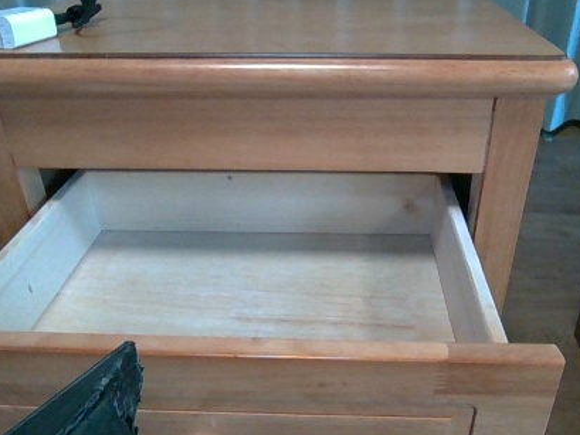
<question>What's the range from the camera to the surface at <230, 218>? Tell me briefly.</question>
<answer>From the lens, the surface at <230, 218> is about 56.3 centimeters away.</answer>
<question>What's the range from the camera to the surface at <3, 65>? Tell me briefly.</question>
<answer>From the lens, the surface at <3, 65> is about 41.4 centimeters away.</answer>
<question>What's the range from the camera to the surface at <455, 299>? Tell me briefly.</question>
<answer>From the lens, the surface at <455, 299> is about 42.4 centimeters away.</answer>
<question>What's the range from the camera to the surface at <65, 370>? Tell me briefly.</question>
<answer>From the lens, the surface at <65, 370> is about 28.9 centimeters away.</answer>
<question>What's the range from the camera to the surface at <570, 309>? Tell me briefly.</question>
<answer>From the lens, the surface at <570, 309> is about 91.7 centimeters away.</answer>
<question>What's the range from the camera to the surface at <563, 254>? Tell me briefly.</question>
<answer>From the lens, the surface at <563, 254> is about 106.3 centimeters away.</answer>
